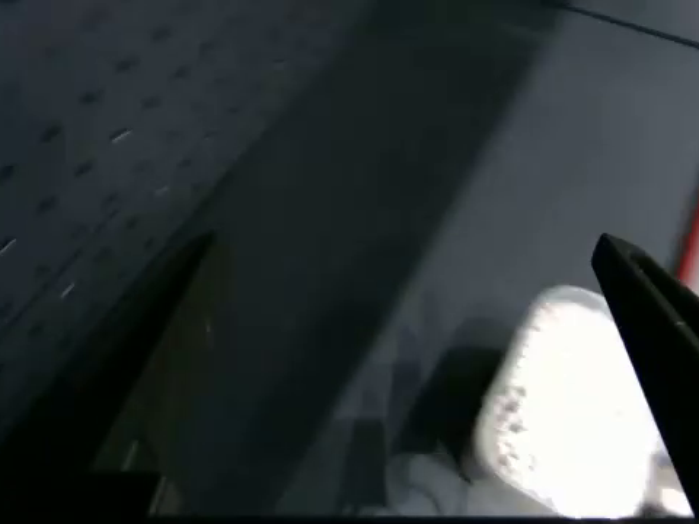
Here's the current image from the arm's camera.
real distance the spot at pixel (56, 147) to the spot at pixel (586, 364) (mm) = 275
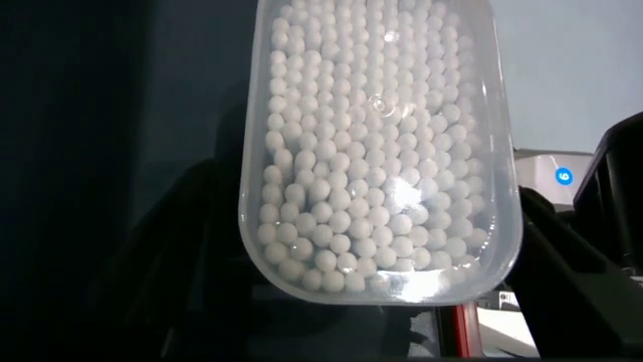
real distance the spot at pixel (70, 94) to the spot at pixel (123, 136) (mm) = 36
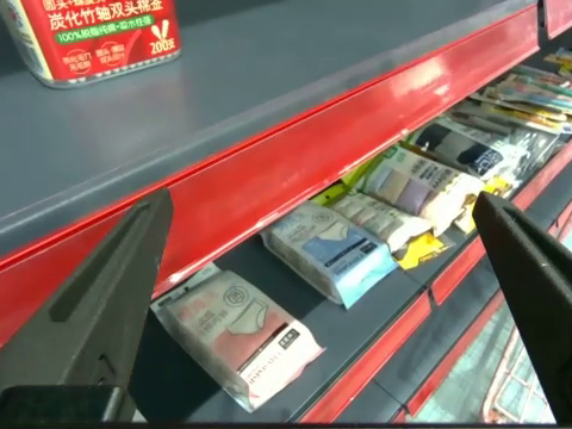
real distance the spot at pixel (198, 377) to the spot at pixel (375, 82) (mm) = 455
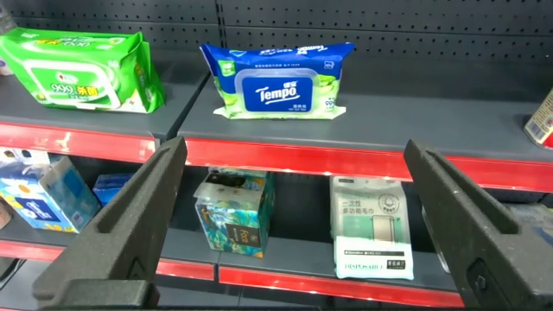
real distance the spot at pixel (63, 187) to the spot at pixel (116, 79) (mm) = 562
